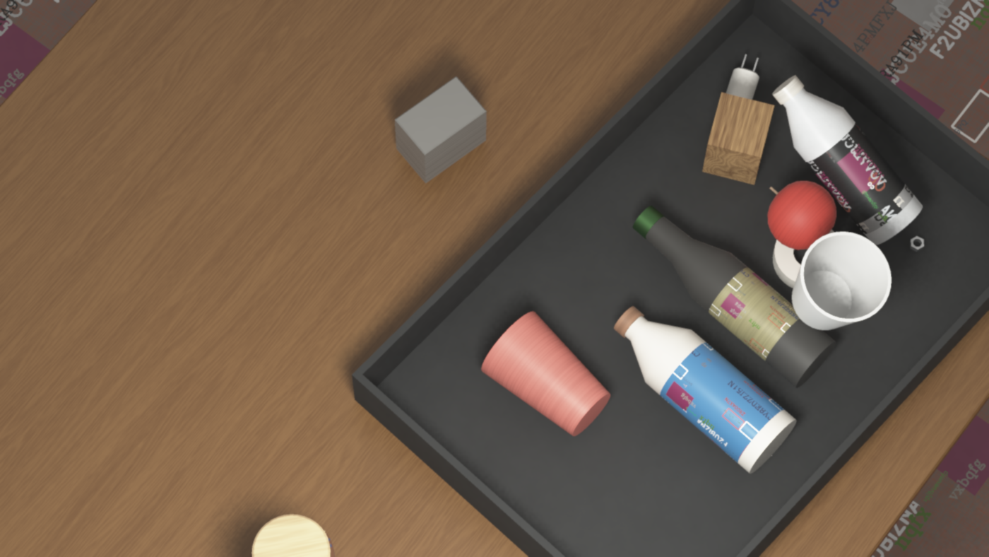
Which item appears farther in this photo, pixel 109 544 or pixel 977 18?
pixel 977 18

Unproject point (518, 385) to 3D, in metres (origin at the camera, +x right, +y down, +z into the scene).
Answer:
(0.023, 0.105, 2.784)

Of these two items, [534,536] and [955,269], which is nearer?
[534,536]

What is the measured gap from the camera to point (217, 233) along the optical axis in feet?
9.518

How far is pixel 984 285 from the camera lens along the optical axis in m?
2.885

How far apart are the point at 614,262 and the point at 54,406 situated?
57.9 centimetres

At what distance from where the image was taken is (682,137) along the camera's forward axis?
2.942 metres

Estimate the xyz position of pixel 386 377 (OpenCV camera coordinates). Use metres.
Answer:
(-0.108, 0.098, 2.842)

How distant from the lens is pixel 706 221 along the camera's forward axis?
2908 mm

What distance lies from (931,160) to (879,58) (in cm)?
94.7

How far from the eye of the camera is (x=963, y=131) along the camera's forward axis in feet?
12.545

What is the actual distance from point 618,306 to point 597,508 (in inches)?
8.40

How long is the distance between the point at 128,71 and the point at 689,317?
2.096 feet

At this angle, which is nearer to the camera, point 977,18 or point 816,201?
point 816,201

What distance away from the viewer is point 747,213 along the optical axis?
291.1cm

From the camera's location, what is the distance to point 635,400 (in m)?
2.837

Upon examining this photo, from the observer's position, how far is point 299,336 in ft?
9.389
